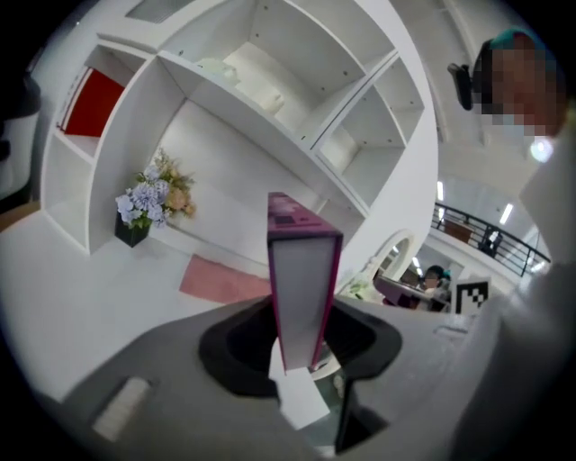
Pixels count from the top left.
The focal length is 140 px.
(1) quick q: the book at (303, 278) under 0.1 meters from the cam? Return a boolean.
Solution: true
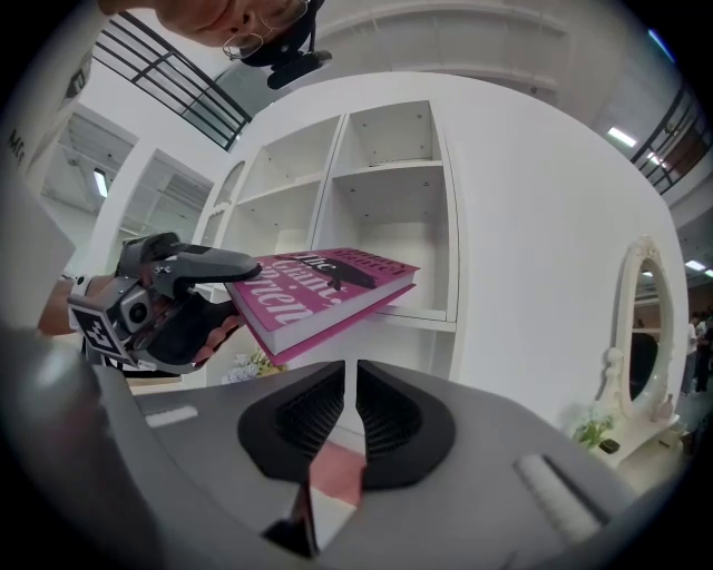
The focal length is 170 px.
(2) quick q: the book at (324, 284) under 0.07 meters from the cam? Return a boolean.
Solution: false
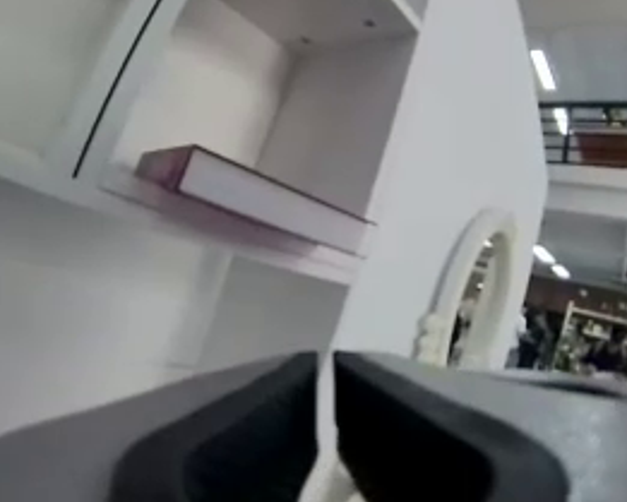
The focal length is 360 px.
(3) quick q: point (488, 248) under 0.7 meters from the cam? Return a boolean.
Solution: false
